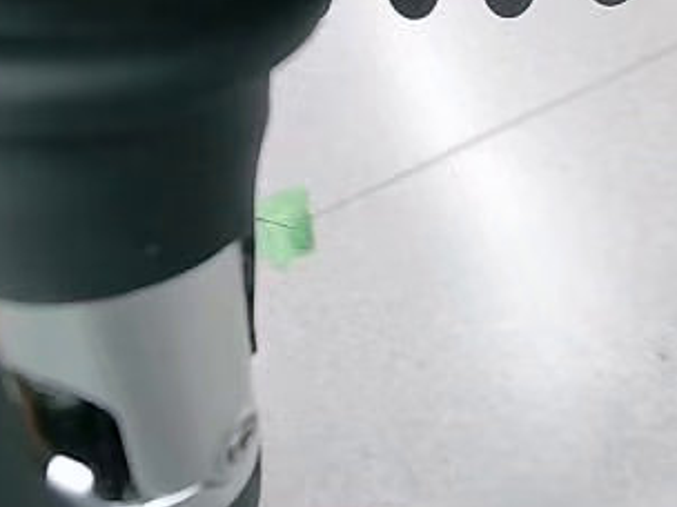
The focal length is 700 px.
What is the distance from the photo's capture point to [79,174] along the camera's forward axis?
6.2 centimetres

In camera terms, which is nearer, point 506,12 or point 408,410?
point 506,12

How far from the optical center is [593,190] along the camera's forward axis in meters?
0.596

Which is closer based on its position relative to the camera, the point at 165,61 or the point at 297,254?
the point at 165,61

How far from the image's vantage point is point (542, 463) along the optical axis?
1.907ft

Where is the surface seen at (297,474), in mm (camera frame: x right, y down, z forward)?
(-33, 191, 643)

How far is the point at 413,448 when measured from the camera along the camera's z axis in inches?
24.22

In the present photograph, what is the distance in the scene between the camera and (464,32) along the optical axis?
2.147 ft

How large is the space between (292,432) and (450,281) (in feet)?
0.635

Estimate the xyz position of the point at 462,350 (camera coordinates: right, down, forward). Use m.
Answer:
(0.108, 0.084, 0.613)

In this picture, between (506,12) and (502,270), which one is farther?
(502,270)

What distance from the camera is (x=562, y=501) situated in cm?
57.3

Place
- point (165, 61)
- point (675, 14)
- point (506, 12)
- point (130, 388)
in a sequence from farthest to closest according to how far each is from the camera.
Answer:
point (675, 14), point (506, 12), point (130, 388), point (165, 61)

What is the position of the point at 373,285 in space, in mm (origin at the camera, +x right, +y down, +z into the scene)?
(32, 29, 647)

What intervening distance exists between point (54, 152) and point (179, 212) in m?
0.012

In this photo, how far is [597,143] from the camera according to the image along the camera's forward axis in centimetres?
60.0

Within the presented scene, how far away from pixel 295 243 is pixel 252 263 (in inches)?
23.05

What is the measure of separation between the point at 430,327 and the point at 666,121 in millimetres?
278

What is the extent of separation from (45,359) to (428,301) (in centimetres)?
56.4

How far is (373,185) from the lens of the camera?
0.662 m

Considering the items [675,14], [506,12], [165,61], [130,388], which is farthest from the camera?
[675,14]

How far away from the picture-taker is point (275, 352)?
2.185 feet

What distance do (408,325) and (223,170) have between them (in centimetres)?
57.1
